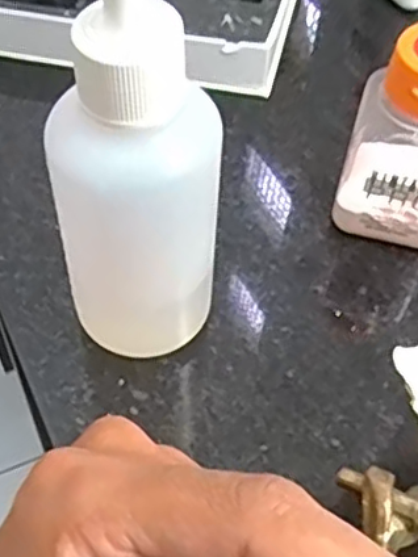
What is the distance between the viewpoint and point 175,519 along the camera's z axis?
0.446 feet

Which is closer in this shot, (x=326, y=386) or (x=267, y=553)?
(x=267, y=553)

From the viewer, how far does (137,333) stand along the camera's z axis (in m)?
0.24

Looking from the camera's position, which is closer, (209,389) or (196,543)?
(196,543)

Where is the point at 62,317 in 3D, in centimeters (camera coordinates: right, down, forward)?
(-5.3, 1.4, 26.8)

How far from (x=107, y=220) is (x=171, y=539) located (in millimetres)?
97

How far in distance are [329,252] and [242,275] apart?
1.35 inches

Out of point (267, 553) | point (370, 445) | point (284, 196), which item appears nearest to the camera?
point (267, 553)

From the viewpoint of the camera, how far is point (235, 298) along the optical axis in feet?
0.90

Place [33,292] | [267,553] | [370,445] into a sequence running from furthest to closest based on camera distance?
[33,292] → [370,445] → [267,553]

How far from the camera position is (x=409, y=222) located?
0.919 feet

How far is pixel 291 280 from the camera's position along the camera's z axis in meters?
0.28

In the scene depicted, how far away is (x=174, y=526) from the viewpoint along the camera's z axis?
13.6 cm

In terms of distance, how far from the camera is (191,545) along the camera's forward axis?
13.5cm

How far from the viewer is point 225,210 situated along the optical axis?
0.985 feet

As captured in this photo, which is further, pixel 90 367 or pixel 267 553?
pixel 90 367

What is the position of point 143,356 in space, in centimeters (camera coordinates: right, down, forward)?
(-2.2, 2.6, 25.5)

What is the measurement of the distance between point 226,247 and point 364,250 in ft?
0.17

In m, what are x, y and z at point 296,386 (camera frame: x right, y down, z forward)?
(0.029, 0.036, 0.255)

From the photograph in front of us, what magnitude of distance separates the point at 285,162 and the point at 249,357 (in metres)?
0.10

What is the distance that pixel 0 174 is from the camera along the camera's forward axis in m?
0.31

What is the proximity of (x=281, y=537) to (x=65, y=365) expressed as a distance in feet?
0.47
